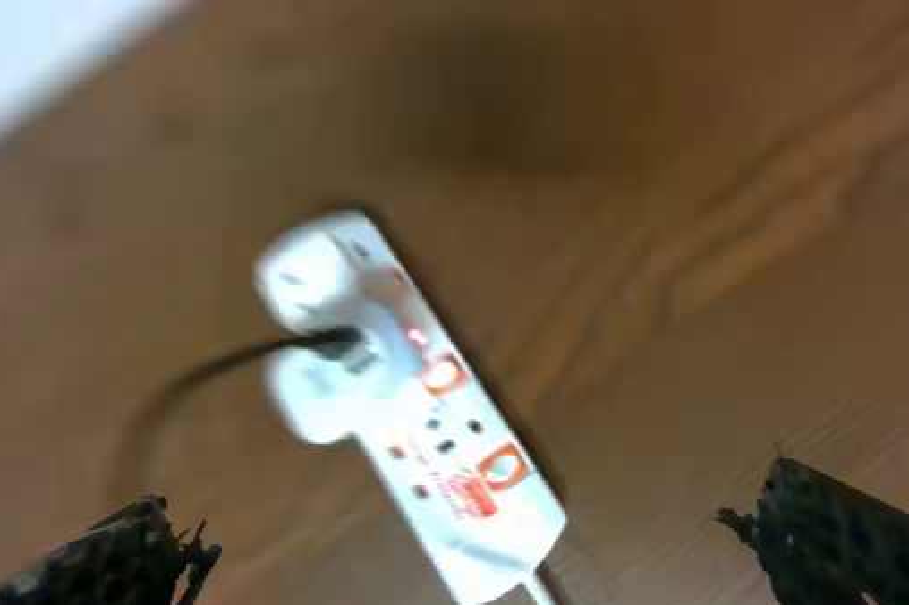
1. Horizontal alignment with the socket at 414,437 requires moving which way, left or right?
left
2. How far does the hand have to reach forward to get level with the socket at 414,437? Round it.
6 in
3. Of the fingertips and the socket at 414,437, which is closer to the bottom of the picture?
the fingertips
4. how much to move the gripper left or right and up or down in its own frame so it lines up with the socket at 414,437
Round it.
left 1 in, then down 4 in
